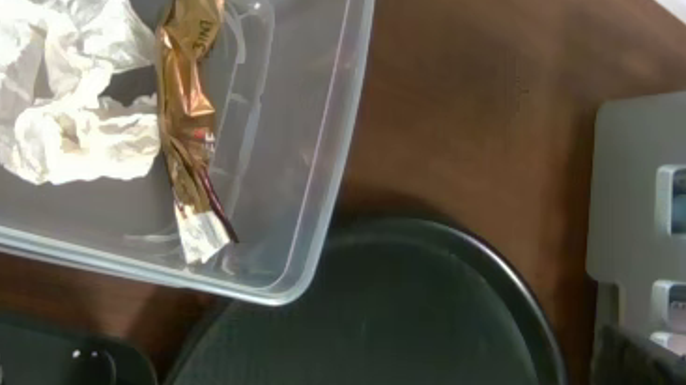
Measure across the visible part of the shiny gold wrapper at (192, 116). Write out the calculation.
Real span ≈ 3.1 cm
Endpoints: (157, 118), (215, 115)
Span in the image = √((215 - 157)² + (118 - 115)²) = 58 px
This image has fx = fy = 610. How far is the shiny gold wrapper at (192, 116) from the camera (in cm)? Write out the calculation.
Distance from the camera = focal length × real span / span in the image = 610 × 3.1 / 58 = 32.6 cm
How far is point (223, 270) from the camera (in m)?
0.323
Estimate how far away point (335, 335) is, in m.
0.393
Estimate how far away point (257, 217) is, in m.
0.323
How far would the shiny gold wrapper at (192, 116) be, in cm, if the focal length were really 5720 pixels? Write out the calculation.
Distance from the camera = focal length × real span / span in the image = 5720 × 3.1 / 58 = 305.7 cm
